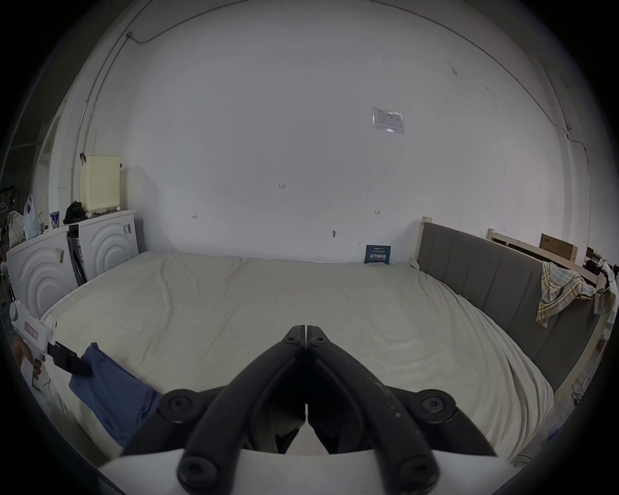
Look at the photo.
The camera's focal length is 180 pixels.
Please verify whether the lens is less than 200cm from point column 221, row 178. yes
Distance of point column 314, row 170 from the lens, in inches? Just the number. 41.3
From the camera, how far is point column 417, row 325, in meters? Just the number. 0.507
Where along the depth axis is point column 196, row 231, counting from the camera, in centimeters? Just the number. 115.8
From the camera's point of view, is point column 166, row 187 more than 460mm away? yes
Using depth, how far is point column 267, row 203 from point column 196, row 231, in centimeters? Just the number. 58.1
